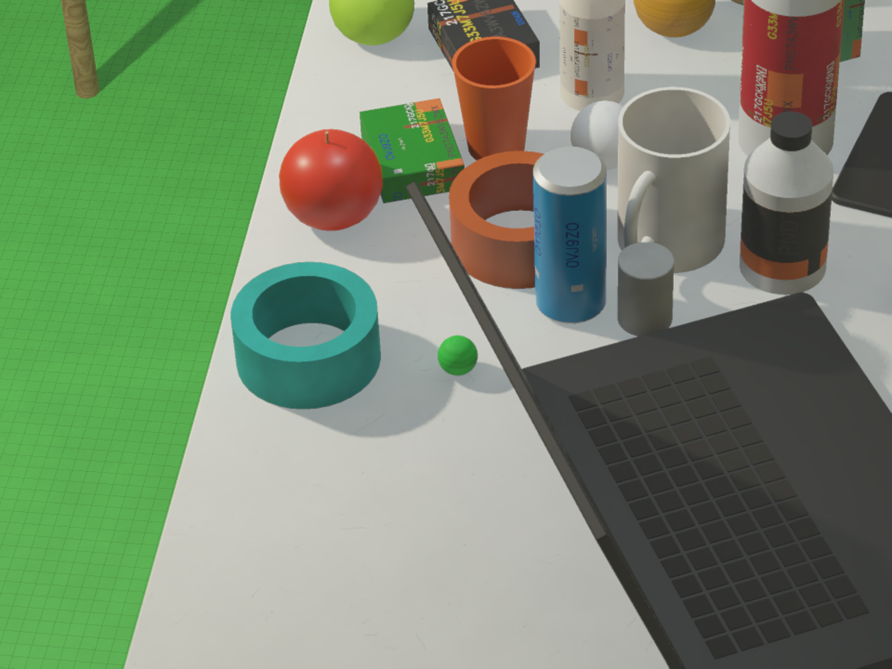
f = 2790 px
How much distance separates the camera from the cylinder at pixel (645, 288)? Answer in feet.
6.7 ft
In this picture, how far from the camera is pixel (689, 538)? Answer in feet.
6.2 ft
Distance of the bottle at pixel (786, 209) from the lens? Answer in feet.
6.7 ft
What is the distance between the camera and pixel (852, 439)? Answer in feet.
6.4 ft
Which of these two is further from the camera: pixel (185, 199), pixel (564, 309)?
pixel (185, 199)
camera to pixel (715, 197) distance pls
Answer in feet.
6.8 ft
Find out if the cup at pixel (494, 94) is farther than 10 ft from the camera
no
